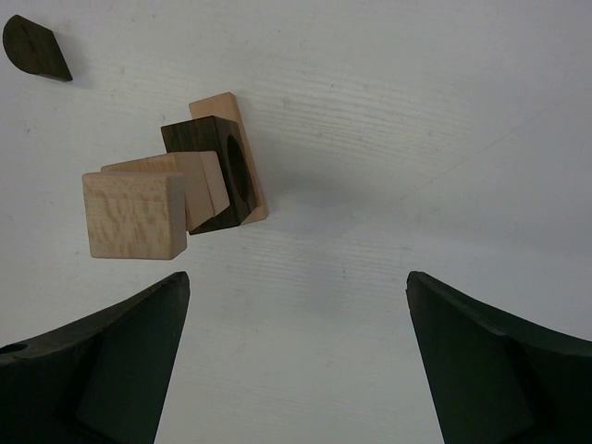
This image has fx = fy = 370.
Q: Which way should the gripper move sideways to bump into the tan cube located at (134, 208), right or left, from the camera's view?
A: Left
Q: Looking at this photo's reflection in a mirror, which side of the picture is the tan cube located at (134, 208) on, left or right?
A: Right
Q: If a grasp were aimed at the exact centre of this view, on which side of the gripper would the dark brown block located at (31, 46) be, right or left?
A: Left
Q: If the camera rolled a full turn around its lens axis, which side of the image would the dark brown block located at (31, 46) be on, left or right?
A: Left
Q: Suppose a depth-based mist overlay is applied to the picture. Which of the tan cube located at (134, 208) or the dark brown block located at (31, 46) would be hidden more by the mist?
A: The dark brown block
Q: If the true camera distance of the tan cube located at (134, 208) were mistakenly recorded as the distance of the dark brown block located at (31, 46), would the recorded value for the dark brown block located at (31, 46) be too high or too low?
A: Too low
